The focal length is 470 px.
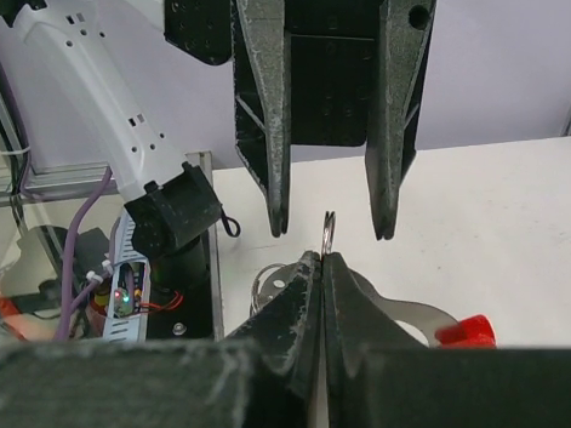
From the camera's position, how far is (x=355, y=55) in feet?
0.646

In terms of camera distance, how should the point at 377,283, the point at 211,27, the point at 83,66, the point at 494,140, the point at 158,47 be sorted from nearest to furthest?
1. the point at 211,27
2. the point at 83,66
3. the point at 377,283
4. the point at 158,47
5. the point at 494,140

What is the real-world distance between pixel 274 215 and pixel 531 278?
1.722ft

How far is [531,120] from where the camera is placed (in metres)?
0.897

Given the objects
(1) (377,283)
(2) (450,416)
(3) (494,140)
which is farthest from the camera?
(3) (494,140)

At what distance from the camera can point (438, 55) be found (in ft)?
2.581

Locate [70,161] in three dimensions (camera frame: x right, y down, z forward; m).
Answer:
(-0.352, -0.086, 0.809)

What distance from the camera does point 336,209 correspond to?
2.268 ft

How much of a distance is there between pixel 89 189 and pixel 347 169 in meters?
0.414

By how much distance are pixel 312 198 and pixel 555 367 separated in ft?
2.250

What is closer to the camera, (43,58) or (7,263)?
(43,58)

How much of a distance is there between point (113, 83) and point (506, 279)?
494 mm

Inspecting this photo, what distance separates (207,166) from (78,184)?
20.2 centimetres

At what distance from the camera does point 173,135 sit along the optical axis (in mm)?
809

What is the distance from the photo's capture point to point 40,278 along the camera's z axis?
36.48 inches

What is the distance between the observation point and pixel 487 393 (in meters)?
0.031

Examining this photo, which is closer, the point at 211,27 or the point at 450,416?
the point at 450,416

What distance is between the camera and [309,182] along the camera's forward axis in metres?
0.751

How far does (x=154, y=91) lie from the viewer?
0.760 meters

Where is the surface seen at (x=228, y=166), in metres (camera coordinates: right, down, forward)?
(-0.100, -0.085, 0.859)

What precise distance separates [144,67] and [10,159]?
25.4 centimetres

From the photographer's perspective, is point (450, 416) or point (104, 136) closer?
point (450, 416)

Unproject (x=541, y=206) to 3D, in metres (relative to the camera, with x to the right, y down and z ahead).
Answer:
(0.390, -0.011, 0.685)
